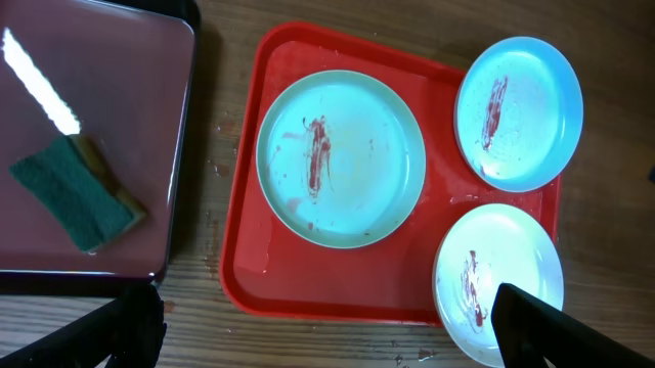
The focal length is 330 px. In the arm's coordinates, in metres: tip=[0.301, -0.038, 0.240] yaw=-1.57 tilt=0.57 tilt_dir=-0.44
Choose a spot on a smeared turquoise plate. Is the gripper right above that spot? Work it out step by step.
Smeared turquoise plate: pixel (342, 148)
Going straight down, the gripper lands at: (260, 231)
Gap right in the image ≈ 0.085 m
Gap up in the image ≈ 0.089 m
Image right, in the arm's axes = (cos(yaw), sin(yaw)) = (cos(-1.57), sin(-1.57)) = (0.001, -1.000)
Image up, in the arm's axes = (-sin(yaw), cos(yaw)) = (1.000, 0.001)
Move = gap right × image right + gap up × image up = 0.085 × (0.001, -1.000) + 0.089 × (1.000, 0.001) = (0.089, -0.085) m
Goal = tip + move = (0.301, -0.038) + (0.089, -0.085) = (0.390, -0.123) m
Length of the move = √(0.089² + (-0.085)²) = 0.123 m
Lined up (within 0.02 m)? 0.123 ≥ 0.02, so no
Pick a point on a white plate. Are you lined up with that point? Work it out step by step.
White plate: pixel (496, 250)
Going straight down, the gripper lands at: (260, 231)
Gap right in the image ≈ 0.293 m
Gap up in the image ≈ -0.028 m
Image right, in the arm's axes = (cos(yaw), sin(yaw)) = (cos(-1.57), sin(-1.57)) = (0.001, -1.000)
Image up, in the arm's axes = (-sin(yaw), cos(yaw)) = (1.000, 0.001)
Move = gap right × image right + gap up × image up = 0.293 × (0.001, -1.000) + (-0.028) × (1.000, 0.001) = (-0.028, -0.293) m
Goal = tip + move = (0.301, -0.038) + (-0.028, -0.293) = (0.273, -0.331) m
Length of the move = √((-0.028)² + (-0.293)²) = 0.294 m
Lined up (within 0.02 m)? 0.294 ≥ 0.02, so no
